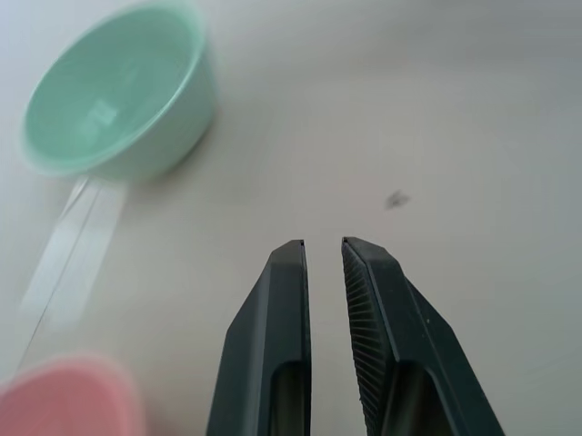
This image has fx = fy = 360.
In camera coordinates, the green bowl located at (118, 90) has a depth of 10 in.
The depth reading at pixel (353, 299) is 3 in.
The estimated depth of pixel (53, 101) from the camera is 10 in.
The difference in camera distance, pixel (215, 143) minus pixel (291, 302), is 7 in.
